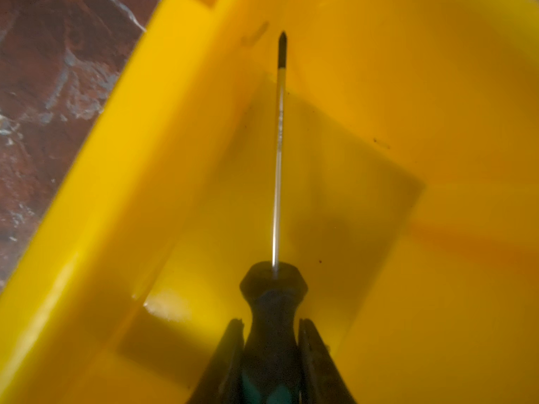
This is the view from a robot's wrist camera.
Operator: how to center the jaws on the bin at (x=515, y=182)? left or right, up or down, how much
(in metres)
Robot: 0.085 m right, then 0.054 m up
Operator: How much does the wrist need to advance for the fingertips to be even with the bin? (in metres)
Robot: 0.014 m
